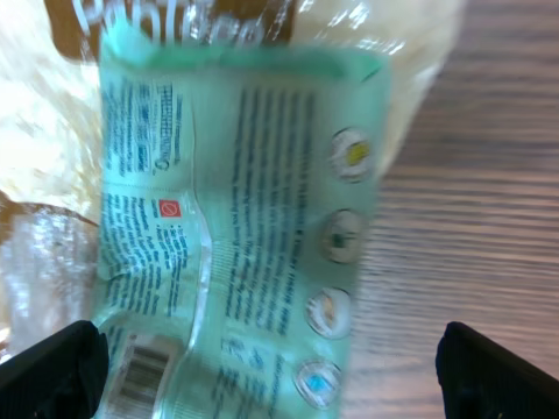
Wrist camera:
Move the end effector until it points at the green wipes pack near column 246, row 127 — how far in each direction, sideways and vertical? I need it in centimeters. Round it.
0 centimeters to the left and 5 centimeters up
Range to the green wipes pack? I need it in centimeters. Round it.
9 centimeters
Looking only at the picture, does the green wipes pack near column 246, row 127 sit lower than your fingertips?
no
